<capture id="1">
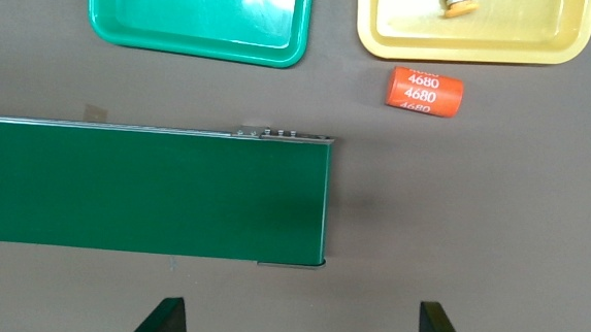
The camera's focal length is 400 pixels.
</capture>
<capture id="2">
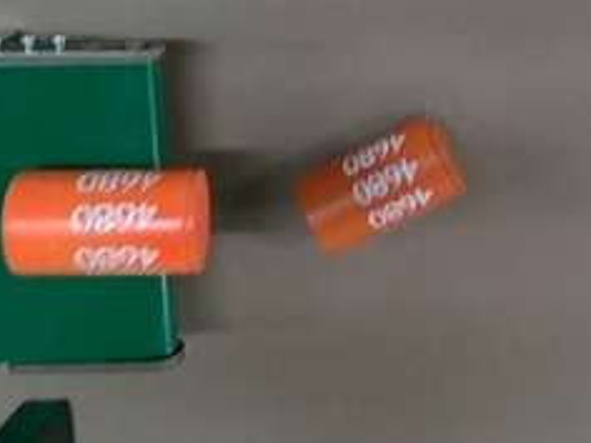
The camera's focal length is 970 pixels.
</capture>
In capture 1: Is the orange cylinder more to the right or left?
Right.
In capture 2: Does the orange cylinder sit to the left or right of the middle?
Left.
